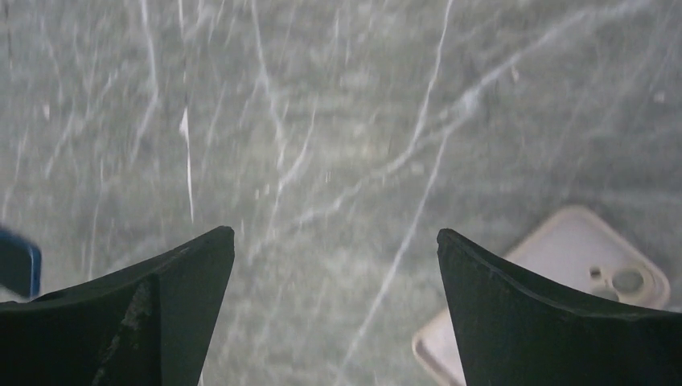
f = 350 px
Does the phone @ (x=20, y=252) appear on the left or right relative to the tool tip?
left
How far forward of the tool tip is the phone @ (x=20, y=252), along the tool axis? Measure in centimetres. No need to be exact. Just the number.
11
